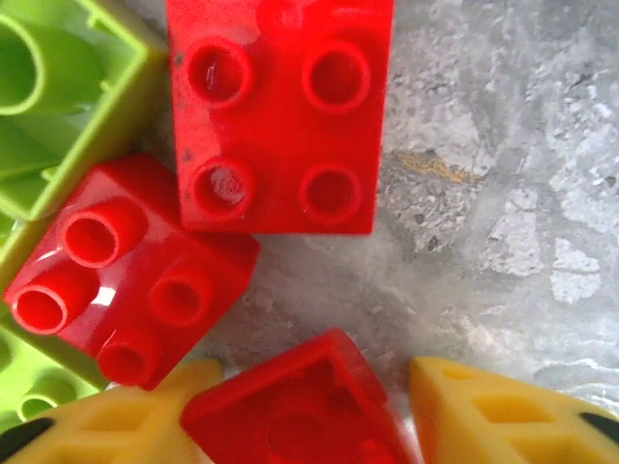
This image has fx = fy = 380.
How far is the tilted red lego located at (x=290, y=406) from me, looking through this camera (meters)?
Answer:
0.068 meters.
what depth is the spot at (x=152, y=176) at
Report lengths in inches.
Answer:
2.7 inches.
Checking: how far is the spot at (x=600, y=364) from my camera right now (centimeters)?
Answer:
9.4 centimeters.
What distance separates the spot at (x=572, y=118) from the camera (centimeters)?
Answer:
7.5 centimeters.
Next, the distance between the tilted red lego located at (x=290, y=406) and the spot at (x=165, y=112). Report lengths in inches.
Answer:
2.4 inches.
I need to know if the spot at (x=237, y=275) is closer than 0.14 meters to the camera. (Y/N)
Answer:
Y.
